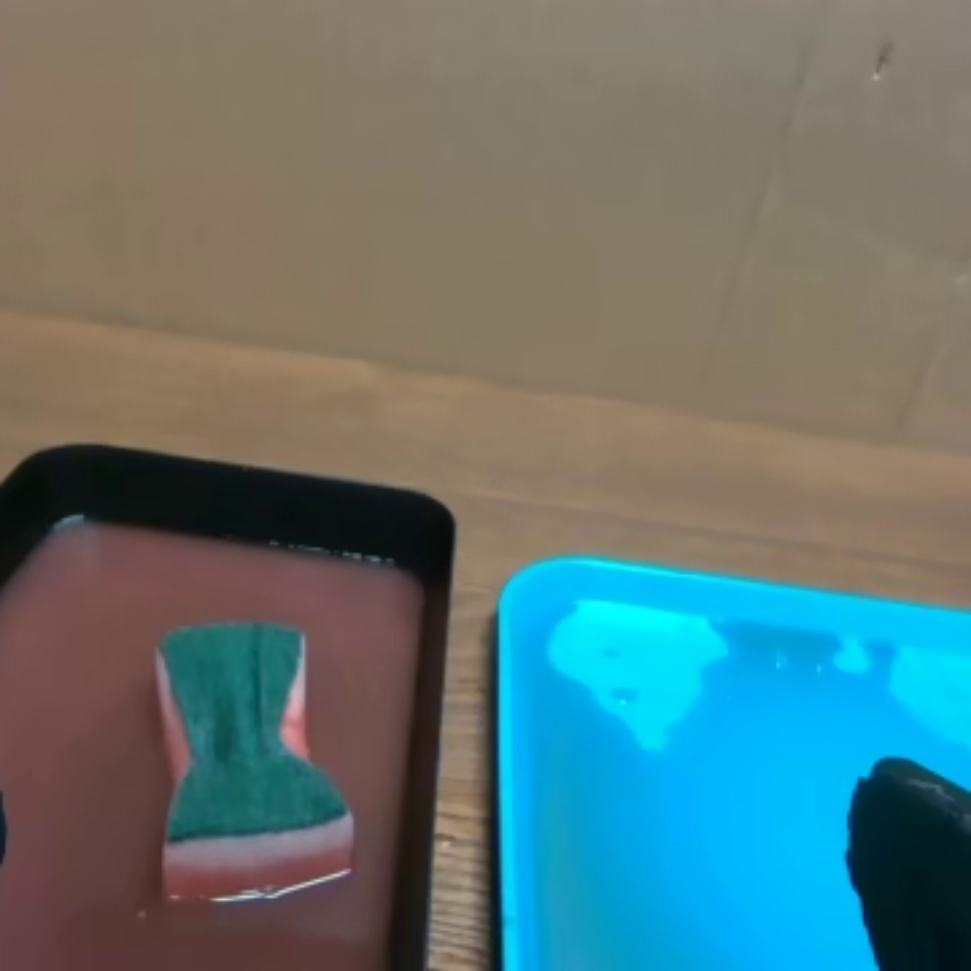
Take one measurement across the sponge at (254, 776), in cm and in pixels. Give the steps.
True span ≈ 9.3 cm
Opposite edges: (251, 623), (258, 895)
Span in the image = √((258 − 251)² + (895 − 623)²) = 272 px
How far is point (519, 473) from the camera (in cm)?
50.4
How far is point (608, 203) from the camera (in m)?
0.56
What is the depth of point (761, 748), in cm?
33.6
